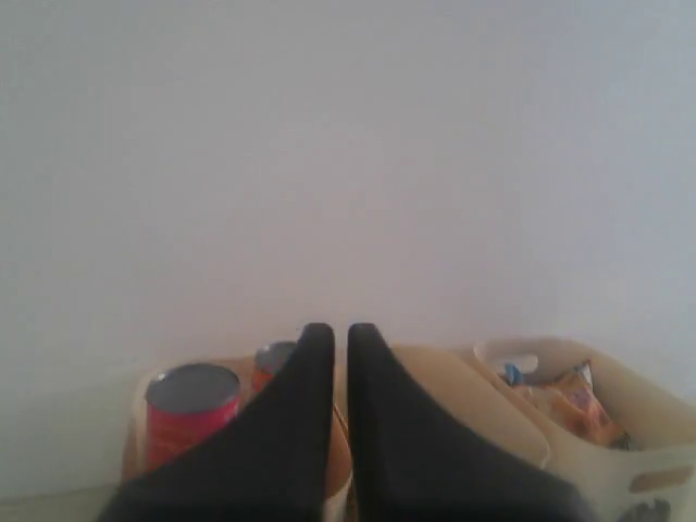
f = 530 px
> Answer this for the image: the surface at (507, 256) closer to the camera than the surface at (301, 106)? True or false?
False
> Distance of the surface at (317, 278) relative to the surface at (36, 244), in inches?
11.0
> Estimate the camera's range to the surface at (452, 389). (Unit: inches)
25.7
> Does the surface at (36, 244) or the surface at (317, 278) sit farther from the camera?
surface at (317, 278)
> How far back from the lens is the surface at (595, 358), in inches?
27.5
